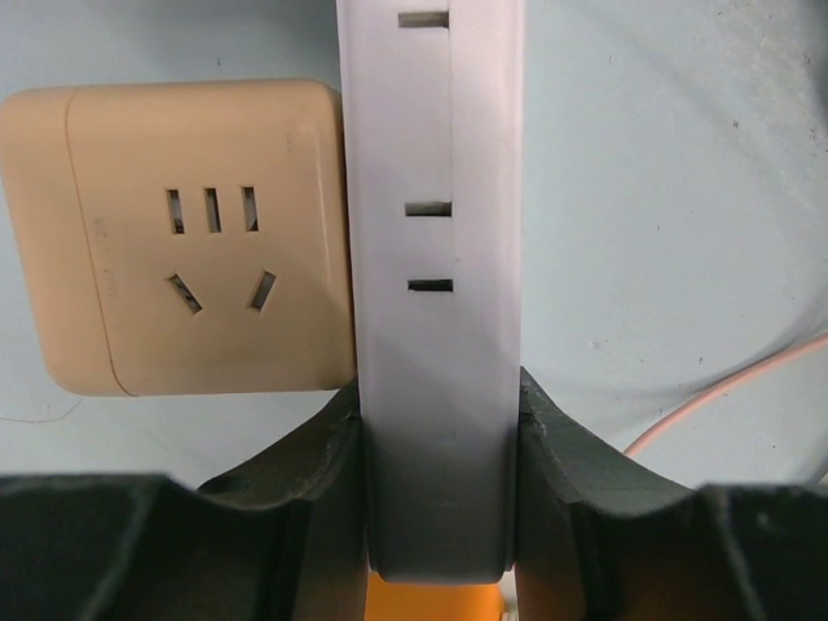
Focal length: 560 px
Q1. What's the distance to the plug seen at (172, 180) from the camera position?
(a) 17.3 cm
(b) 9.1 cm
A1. b

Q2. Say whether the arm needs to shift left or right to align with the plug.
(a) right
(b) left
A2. b

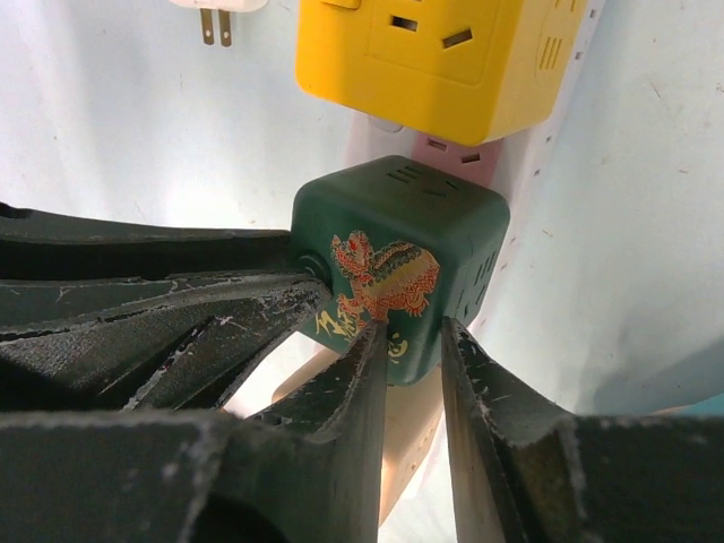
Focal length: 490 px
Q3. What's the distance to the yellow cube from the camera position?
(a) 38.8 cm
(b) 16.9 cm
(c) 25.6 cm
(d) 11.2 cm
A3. d

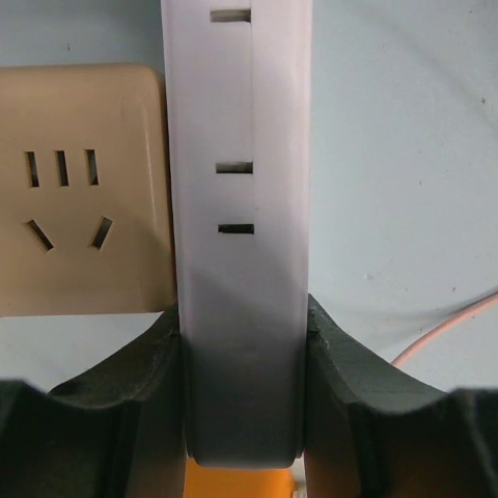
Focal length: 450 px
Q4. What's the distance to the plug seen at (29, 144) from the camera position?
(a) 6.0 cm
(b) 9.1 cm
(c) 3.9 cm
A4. b

